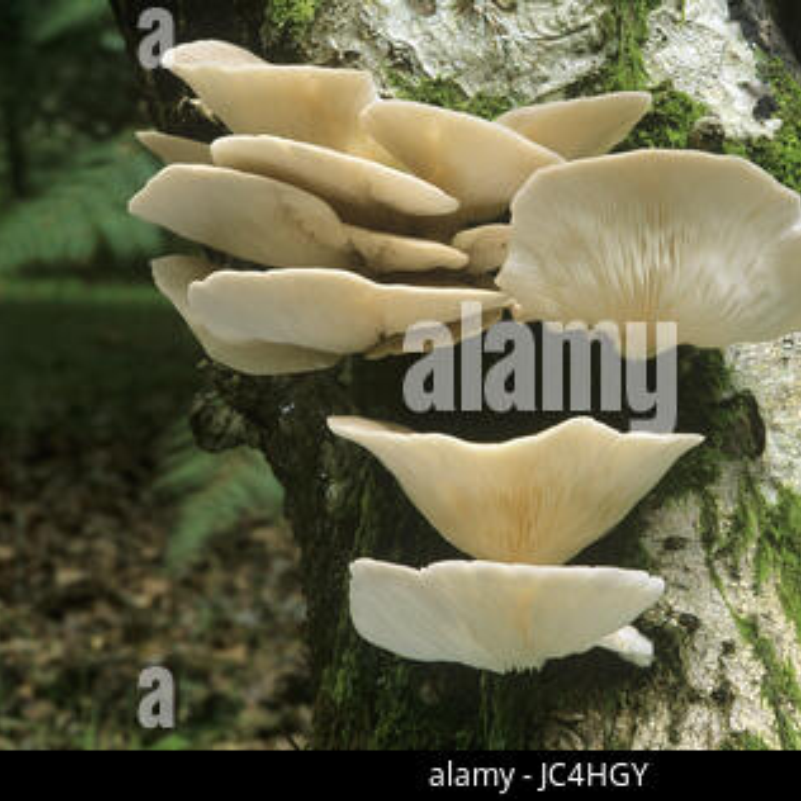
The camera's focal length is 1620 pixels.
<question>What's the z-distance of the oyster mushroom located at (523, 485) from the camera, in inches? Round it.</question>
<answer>The oyster mushroom located at (523, 485) sits about 18 inches away.</answer>
